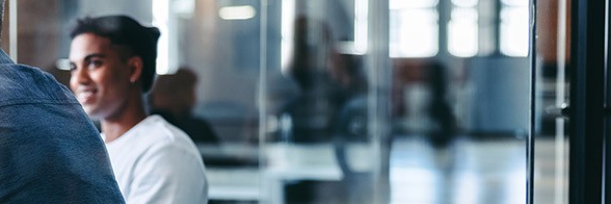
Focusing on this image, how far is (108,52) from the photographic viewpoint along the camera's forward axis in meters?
2.90

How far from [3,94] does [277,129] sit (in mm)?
2692

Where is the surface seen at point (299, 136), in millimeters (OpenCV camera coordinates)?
(-22, 132, 4153)

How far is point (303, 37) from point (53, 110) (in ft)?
8.69

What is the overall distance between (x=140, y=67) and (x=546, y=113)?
1074 mm

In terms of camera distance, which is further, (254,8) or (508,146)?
(508,146)

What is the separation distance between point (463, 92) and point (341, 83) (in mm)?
2944

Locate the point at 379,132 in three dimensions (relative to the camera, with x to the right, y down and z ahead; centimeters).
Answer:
(29, 12, 435)

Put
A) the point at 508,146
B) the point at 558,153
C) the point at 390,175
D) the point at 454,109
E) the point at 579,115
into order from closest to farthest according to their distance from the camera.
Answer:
the point at 579,115 → the point at 558,153 → the point at 390,175 → the point at 508,146 → the point at 454,109

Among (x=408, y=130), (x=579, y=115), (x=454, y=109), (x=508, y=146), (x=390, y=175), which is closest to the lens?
(x=579, y=115)

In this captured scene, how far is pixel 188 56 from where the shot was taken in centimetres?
391

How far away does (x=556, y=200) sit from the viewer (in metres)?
3.45

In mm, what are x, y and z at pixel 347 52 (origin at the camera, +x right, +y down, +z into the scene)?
(158, -186, 4156)

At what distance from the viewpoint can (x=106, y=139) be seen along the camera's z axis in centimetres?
277

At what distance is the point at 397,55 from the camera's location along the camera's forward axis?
4.79m

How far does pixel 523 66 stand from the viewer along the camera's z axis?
11.4 ft

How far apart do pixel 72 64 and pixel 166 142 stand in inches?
18.9

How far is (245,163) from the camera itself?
4.05 m

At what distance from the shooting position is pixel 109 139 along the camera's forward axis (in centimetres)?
277

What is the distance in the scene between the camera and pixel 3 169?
4.47ft

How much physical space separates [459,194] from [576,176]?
6.96 m

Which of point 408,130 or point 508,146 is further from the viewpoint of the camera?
point 408,130

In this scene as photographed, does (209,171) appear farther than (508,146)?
No
